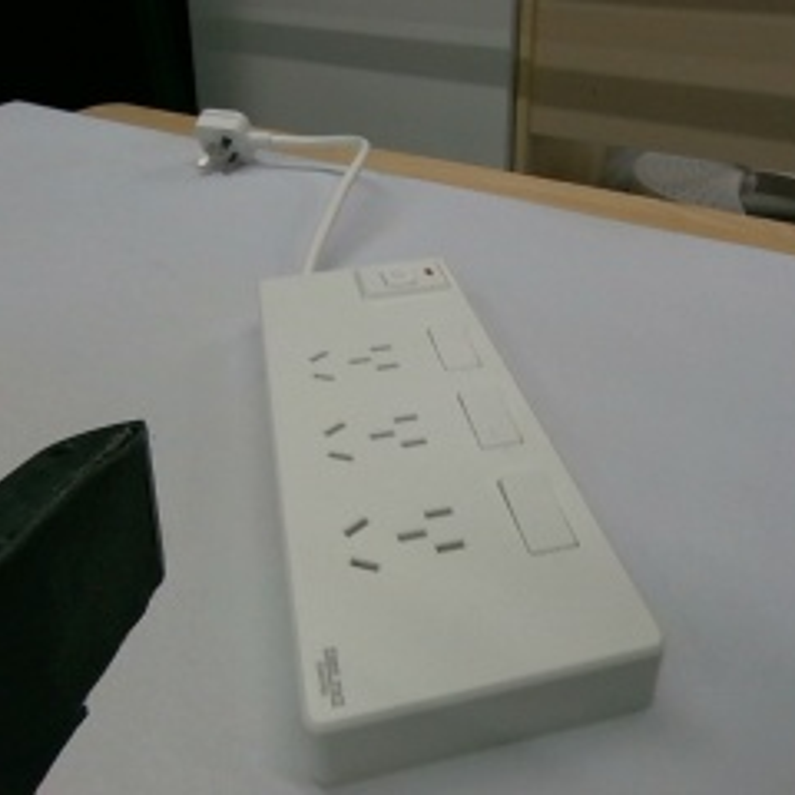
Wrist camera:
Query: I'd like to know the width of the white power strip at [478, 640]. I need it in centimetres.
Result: 8.3cm
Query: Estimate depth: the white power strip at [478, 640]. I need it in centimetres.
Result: 16.9cm
